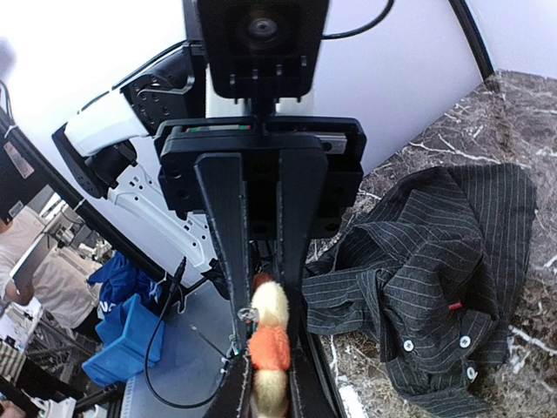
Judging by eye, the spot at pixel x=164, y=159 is 12.3 cm from the camera.
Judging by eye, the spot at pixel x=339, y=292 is 36.6 cm from the camera.
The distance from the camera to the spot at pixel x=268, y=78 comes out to 9.1 cm.
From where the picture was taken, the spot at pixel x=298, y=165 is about 11.7 cm away.
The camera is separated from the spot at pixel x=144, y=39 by 48.6 cm.
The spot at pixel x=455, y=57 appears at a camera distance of 57.1 cm.
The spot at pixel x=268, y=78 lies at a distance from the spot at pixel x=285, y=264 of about 6.4 cm.
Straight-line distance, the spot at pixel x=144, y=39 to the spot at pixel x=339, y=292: 56.6 cm.
